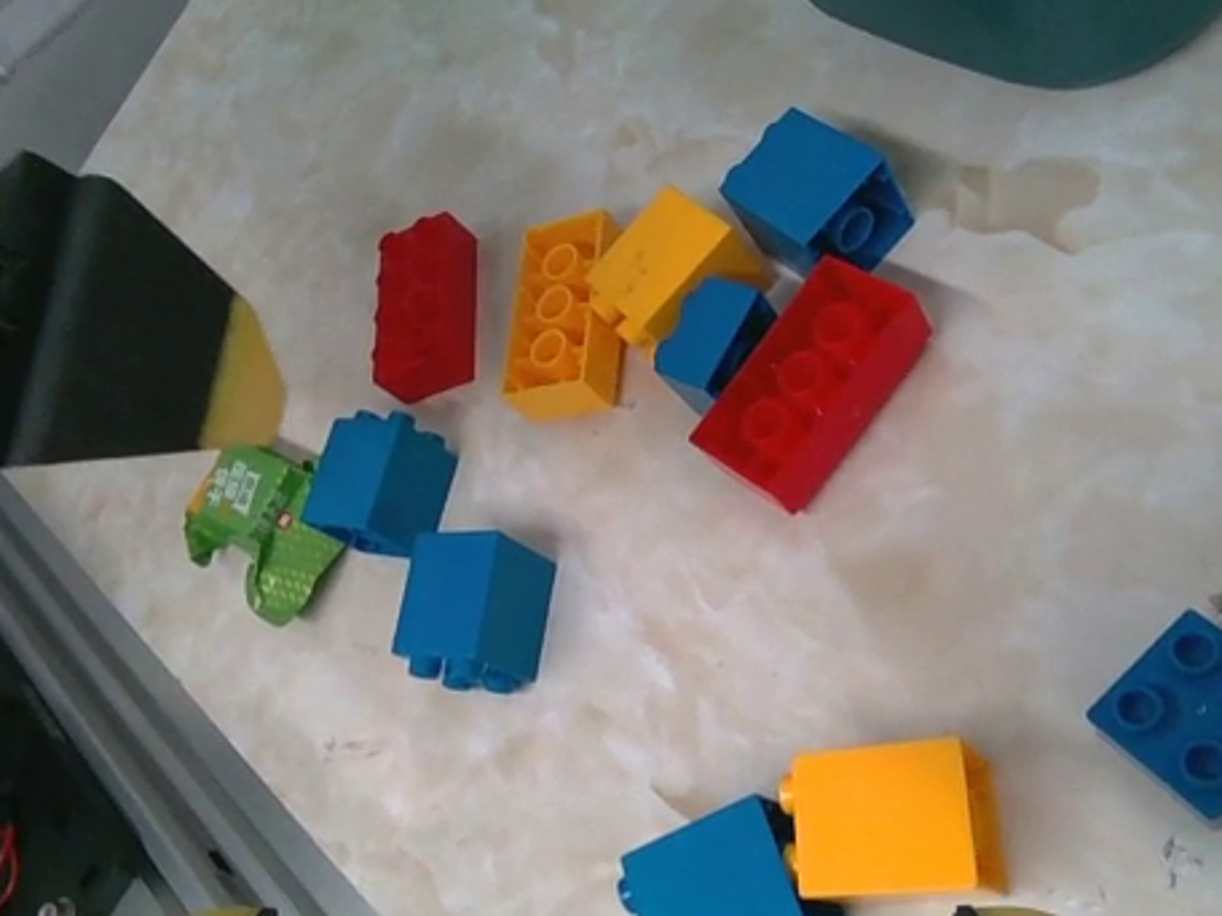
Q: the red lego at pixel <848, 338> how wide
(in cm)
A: 3.5
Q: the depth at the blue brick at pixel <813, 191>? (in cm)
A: 28.7
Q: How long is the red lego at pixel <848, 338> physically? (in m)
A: 0.064
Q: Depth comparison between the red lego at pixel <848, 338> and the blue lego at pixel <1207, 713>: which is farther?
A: red lego
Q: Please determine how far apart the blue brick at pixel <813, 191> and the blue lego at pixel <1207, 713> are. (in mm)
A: 166
